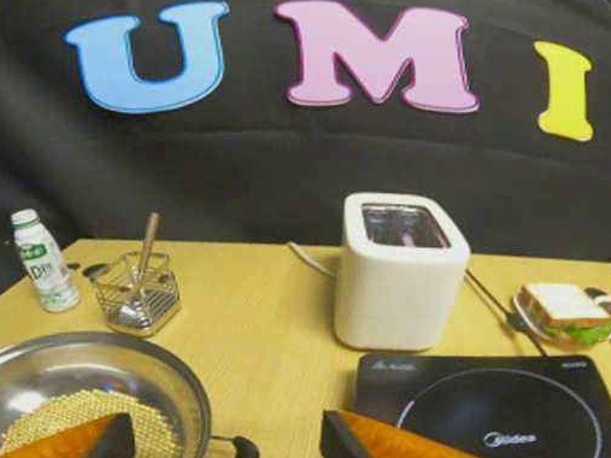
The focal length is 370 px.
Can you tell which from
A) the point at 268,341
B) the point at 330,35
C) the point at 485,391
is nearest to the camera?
the point at 485,391

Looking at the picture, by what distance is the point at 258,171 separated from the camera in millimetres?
715

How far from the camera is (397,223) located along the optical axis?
0.462 m

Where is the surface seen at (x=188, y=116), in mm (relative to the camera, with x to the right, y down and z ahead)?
(-216, -266, 673)

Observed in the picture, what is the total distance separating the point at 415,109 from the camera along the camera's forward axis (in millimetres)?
636

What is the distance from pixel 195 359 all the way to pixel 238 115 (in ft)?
1.682

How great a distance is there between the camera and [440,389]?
27.4 cm

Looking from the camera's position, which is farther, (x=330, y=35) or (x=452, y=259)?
(x=330, y=35)

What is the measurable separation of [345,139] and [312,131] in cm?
6.2

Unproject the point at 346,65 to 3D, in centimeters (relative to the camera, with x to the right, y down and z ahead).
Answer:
(9.6, -35.1, 60.7)

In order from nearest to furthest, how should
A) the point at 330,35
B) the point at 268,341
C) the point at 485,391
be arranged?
the point at 485,391, the point at 268,341, the point at 330,35

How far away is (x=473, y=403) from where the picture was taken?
25.5 centimetres

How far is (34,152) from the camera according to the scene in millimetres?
653

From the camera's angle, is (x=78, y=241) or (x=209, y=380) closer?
(x=209, y=380)

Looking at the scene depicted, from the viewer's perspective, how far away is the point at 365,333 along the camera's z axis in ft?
1.202

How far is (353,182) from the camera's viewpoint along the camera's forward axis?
710mm

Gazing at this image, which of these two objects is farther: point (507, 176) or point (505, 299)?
point (507, 176)

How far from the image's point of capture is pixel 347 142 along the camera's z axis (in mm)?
678

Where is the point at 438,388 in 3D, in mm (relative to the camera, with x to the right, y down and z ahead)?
(126, 148, 276)

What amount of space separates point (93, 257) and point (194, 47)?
1.800ft

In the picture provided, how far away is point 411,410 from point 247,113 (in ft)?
2.022

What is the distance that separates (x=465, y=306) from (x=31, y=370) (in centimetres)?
55.1

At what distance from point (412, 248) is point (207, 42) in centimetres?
58.0
